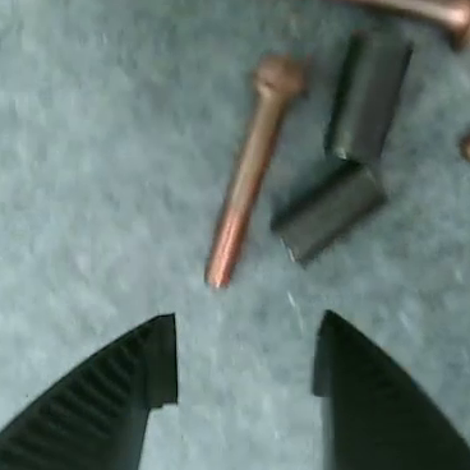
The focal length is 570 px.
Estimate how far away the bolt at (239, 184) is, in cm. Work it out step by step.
Real size ≈ 7.4 cm
Edges: (205, 275), (288, 57)
Size in the image = sqrt((288 - 205)^2 + (275 - 57)^2) = 233 px
Depth = focal length * real size / size in the image = 570 * 7.4 / 233 = 18.1 cm
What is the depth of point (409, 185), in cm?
18.6
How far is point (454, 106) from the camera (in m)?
0.18
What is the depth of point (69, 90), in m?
0.19
